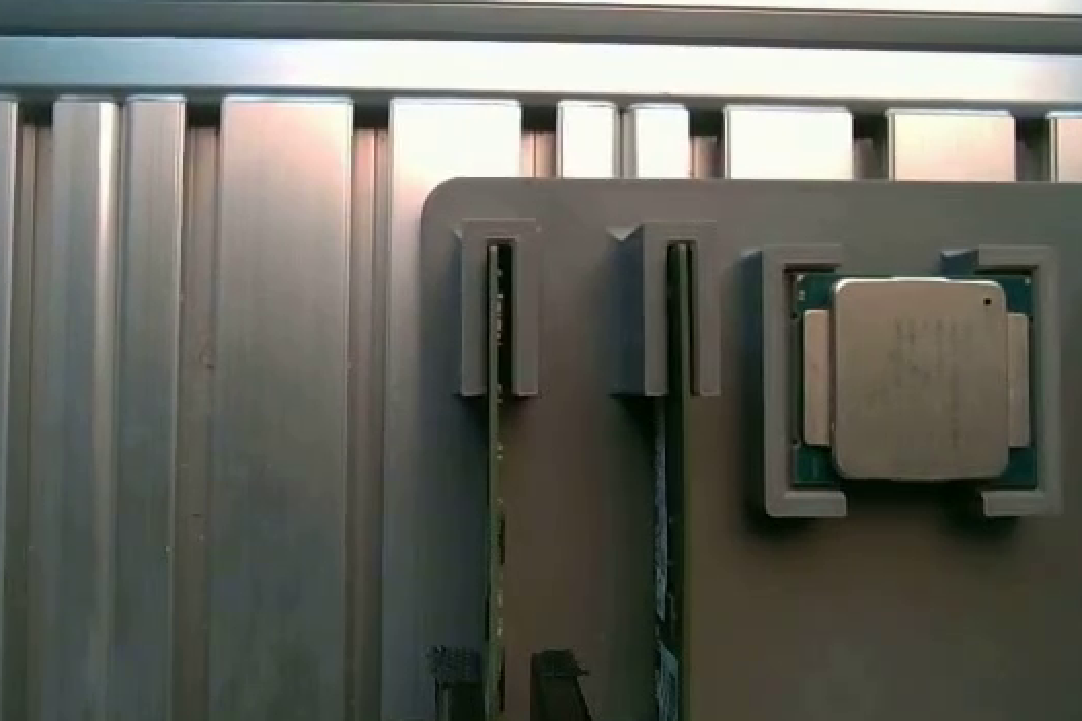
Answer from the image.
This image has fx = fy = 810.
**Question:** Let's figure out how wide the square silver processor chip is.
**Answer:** Approximately 1.5 in.

